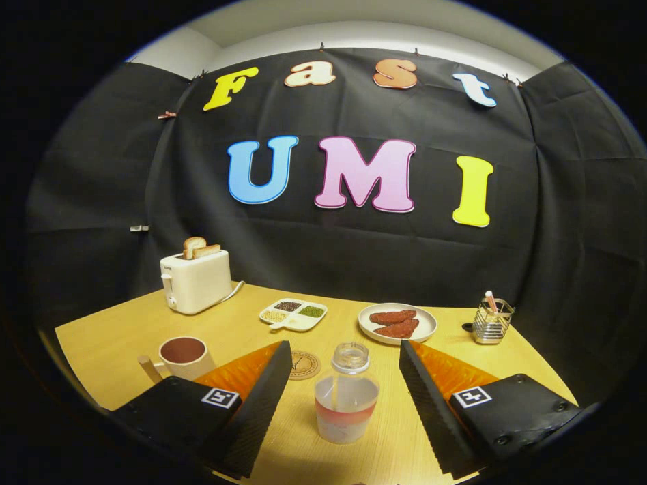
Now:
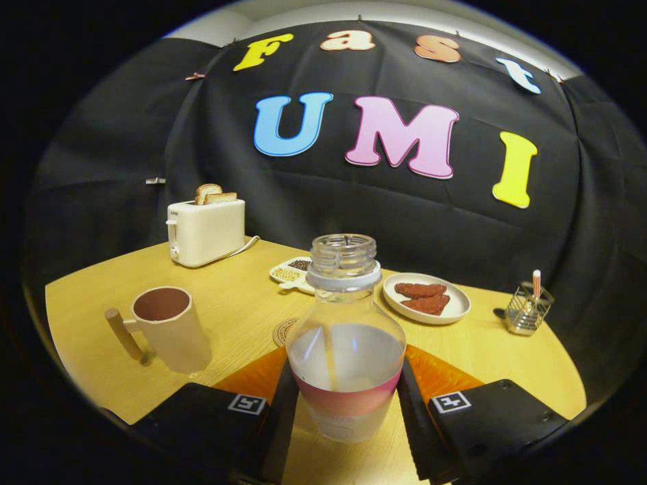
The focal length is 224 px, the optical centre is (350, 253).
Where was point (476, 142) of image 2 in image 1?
[434, 172]
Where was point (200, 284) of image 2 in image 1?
[200, 328]
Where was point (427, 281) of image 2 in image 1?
[398, 308]
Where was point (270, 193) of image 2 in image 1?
[249, 240]
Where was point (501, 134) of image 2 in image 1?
[458, 158]
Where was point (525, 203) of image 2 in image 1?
[485, 222]
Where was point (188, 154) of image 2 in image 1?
[168, 200]
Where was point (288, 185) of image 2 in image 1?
[265, 232]
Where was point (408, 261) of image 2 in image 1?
[382, 290]
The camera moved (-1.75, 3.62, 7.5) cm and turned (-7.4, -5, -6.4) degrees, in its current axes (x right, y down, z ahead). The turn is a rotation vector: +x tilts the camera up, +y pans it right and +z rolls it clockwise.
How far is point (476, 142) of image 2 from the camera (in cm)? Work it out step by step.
In image 1: (434, 172)
Lens distortion: too large to triangulate
Depth ≈ 54.5 cm
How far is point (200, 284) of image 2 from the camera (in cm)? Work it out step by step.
In image 1: (200, 328)
Lens distortion: too large to triangulate
Depth ≈ 38.1 cm
